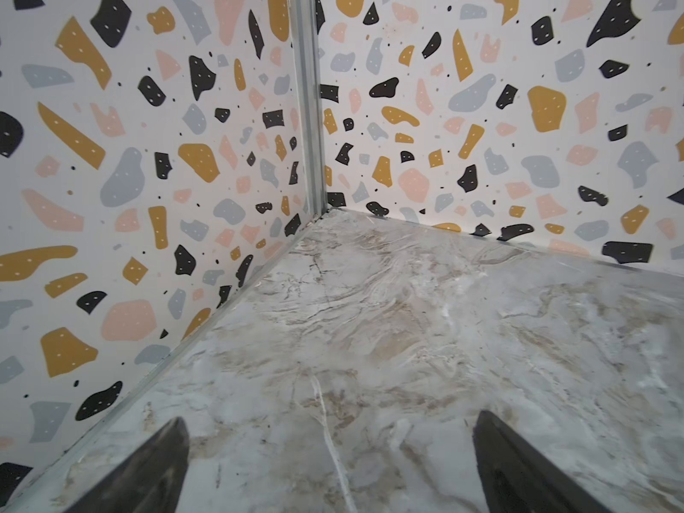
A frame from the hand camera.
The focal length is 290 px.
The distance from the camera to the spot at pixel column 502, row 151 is 18.3 inches.
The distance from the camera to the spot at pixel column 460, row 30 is 16.5 inches.
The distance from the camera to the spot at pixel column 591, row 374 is 11.8 inches.
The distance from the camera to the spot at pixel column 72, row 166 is 10.3 inches.
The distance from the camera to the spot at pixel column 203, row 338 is 13.5 inches.
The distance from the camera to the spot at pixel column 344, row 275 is 17.0 inches.
